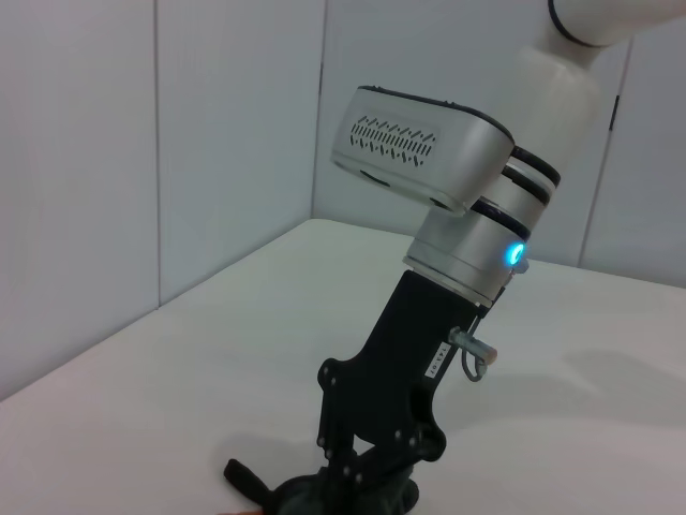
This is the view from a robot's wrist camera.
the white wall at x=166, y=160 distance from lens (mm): 631
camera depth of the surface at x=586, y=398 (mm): 579
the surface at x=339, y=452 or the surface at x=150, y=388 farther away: surface at x=150, y=388
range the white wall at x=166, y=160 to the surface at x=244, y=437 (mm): 287
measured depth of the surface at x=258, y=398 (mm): 532
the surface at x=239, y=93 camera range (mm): 730
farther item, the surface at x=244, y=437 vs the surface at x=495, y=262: surface at x=244, y=437
